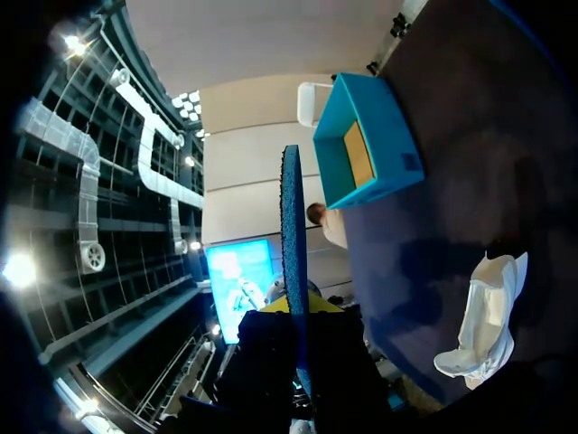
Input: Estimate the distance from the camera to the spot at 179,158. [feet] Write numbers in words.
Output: Seventeen feet
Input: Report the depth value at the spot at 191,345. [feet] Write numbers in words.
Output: Fourteen feet
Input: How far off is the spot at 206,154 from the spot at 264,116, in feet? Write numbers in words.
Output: Three feet
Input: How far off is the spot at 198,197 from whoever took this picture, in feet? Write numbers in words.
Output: Nineteen feet
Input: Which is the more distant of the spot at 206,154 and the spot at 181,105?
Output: The spot at 181,105
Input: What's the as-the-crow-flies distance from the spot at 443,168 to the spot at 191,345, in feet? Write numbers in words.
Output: Twenty-three feet
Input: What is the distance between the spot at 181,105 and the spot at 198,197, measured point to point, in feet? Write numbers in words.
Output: Ten feet
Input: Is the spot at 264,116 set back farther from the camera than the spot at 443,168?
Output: Yes
